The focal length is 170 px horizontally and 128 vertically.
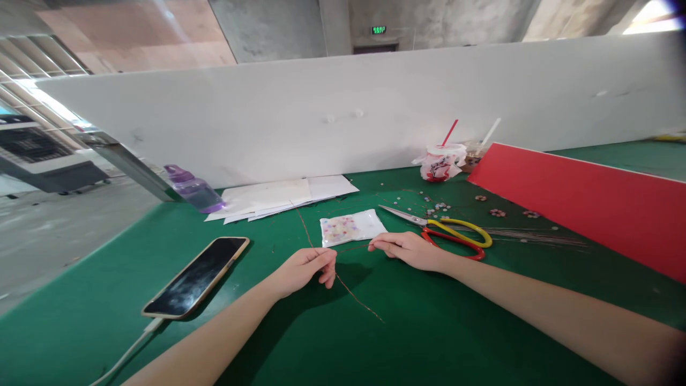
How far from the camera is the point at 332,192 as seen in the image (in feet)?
1.67

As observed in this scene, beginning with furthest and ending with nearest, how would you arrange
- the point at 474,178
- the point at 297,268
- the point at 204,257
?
the point at 474,178, the point at 204,257, the point at 297,268

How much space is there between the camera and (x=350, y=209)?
43.9 cm

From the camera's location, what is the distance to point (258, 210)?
1.508 feet

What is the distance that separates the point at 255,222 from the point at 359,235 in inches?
10.60

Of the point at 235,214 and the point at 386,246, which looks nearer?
the point at 386,246

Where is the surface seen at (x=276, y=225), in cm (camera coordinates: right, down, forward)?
(-17.6, 10.5, 40.5)

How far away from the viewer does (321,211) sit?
444mm

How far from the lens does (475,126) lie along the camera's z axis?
1.729 ft

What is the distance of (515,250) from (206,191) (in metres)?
0.71

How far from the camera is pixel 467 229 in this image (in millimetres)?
342

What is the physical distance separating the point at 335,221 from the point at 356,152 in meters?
0.34

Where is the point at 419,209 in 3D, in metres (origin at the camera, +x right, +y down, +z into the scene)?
(0.178, 0.055, 0.418)

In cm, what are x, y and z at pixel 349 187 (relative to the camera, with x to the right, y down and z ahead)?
(0.1, -1.9, 52.7)

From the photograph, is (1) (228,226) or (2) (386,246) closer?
(2) (386,246)

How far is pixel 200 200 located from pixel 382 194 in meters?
0.51

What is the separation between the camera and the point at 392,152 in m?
0.58

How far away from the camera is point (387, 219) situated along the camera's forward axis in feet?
1.28

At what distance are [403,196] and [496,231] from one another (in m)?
0.22

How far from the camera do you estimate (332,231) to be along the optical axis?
371mm

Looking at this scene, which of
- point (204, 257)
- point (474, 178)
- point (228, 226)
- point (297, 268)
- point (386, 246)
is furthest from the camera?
point (474, 178)

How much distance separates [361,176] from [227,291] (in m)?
0.50

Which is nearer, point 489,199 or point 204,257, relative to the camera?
point 204,257
